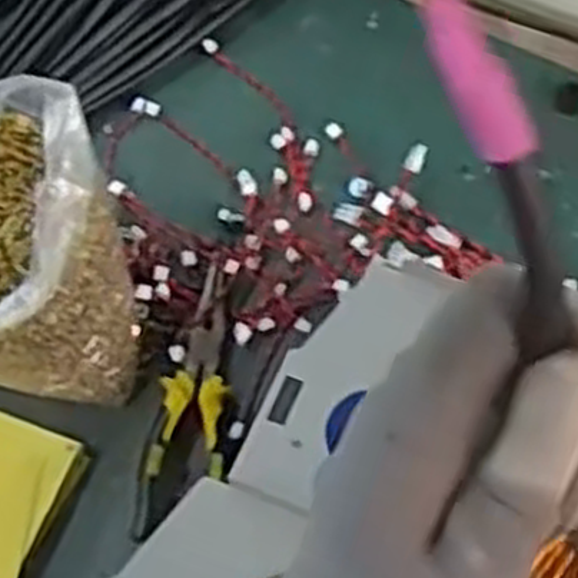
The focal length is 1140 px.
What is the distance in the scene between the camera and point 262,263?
80.8 cm

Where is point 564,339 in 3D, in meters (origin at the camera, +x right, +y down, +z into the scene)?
(0.066, 0.012, 0.269)

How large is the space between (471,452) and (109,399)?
0.516 m

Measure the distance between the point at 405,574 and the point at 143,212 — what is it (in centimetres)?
58.5

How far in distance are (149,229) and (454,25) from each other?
1.978 feet

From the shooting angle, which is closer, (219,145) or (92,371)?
(92,371)

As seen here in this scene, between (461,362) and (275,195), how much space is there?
56.9 cm

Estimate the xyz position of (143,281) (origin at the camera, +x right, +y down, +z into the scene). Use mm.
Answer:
(-100, -6, 794)

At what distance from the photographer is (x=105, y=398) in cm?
75.5

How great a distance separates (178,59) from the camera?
2.861 ft

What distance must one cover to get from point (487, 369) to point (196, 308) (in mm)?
527

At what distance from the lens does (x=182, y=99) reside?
863mm

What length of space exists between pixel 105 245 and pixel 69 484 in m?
0.157

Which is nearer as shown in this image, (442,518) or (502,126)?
(502,126)

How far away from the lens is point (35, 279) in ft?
2.223

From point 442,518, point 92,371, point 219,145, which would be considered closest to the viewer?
point 442,518

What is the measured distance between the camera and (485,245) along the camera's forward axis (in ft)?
2.676

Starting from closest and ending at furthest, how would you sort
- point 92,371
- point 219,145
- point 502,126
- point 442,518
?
point 502,126 → point 442,518 → point 92,371 → point 219,145

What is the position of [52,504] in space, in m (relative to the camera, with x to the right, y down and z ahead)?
(-0.150, 0.137, 0.737)

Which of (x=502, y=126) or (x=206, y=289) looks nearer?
(x=502, y=126)

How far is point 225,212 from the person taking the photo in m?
0.822

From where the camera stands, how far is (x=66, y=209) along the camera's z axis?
691 millimetres

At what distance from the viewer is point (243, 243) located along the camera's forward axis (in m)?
0.814
